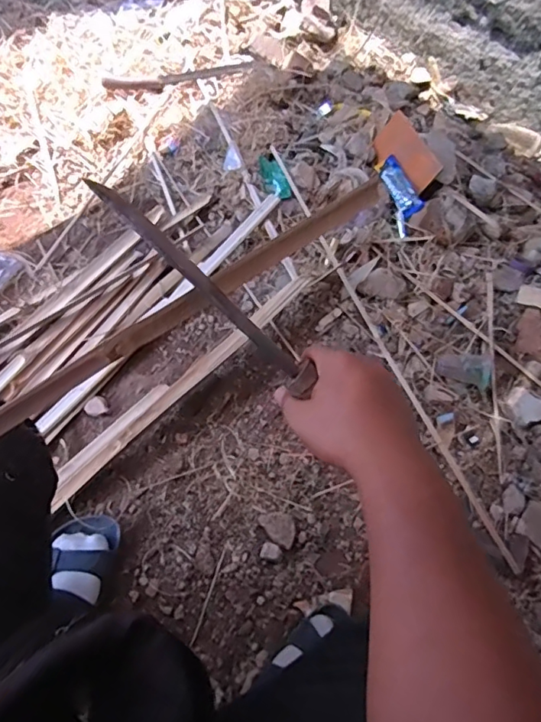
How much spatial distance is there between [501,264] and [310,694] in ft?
3.057

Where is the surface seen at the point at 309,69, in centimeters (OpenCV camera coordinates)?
(9.7, -73.4, 130.5)

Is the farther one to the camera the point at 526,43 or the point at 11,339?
the point at 526,43

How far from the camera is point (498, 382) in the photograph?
950 millimetres

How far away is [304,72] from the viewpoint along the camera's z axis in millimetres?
1297

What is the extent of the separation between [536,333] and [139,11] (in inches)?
51.41

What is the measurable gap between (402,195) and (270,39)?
25.42 inches

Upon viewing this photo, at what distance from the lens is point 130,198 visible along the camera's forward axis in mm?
1115

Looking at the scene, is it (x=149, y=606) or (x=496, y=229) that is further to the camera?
(x=496, y=229)

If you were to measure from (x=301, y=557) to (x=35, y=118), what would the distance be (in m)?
1.077

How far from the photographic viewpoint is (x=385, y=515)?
33.5cm

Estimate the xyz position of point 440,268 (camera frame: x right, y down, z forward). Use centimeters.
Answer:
(33.9, -18.4, 103.2)

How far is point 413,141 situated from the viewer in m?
1.100

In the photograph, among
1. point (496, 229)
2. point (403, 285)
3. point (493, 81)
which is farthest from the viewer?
point (493, 81)

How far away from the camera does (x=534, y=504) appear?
33.50 inches

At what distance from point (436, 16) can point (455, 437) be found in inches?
42.93

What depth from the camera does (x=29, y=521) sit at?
434 millimetres

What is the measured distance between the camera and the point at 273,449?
87.7cm

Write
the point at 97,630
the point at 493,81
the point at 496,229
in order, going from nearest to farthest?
the point at 97,630
the point at 496,229
the point at 493,81

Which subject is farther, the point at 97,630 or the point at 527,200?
the point at 527,200

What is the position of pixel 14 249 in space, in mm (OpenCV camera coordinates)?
(-511, -222, 1034)

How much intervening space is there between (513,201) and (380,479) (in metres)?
1.033

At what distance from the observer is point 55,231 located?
1.072m
